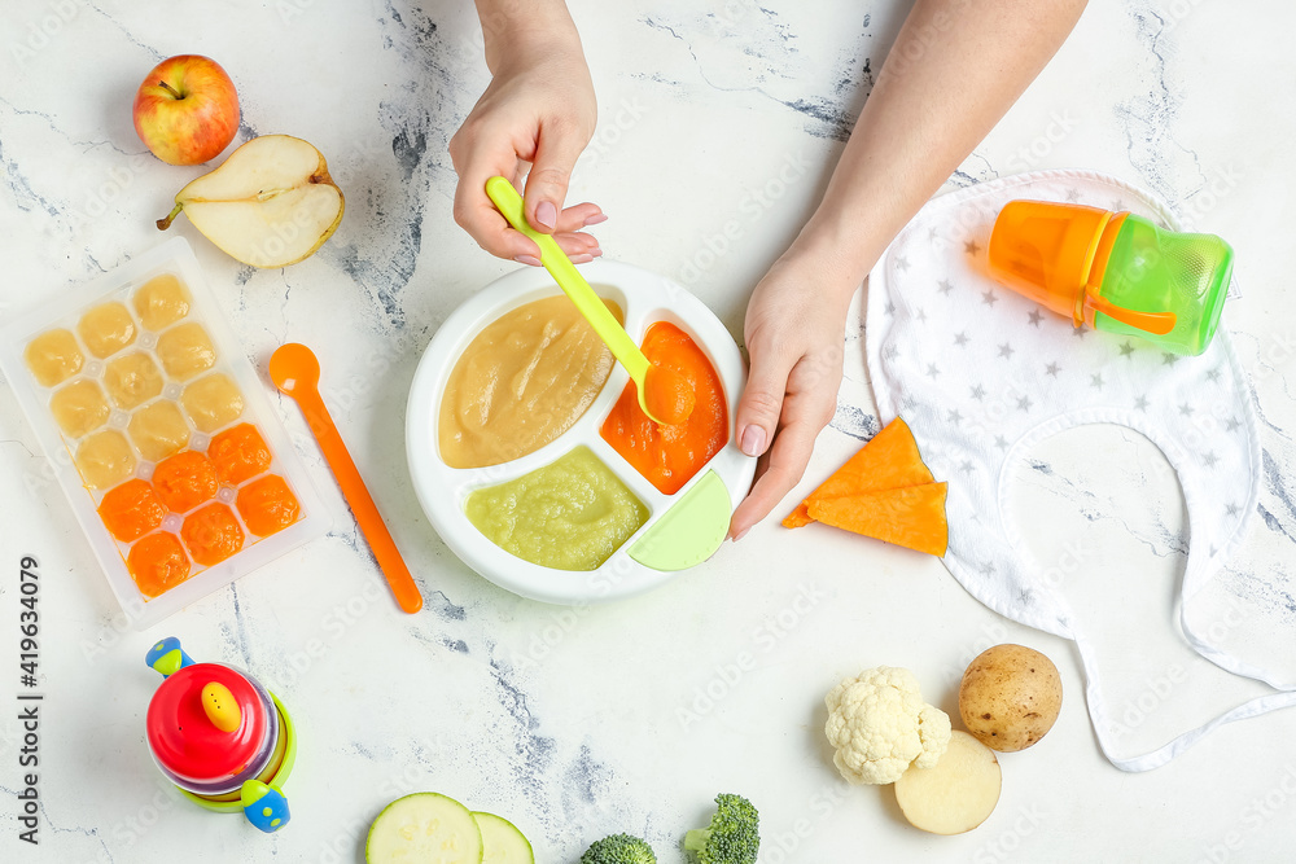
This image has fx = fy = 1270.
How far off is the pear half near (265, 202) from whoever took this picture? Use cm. 72.4
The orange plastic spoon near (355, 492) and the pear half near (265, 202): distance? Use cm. 17.3
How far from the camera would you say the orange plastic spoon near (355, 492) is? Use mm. 719
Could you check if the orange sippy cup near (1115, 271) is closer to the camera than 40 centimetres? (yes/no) no
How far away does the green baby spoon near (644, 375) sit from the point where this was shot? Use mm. 664
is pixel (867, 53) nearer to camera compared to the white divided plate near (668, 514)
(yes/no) no
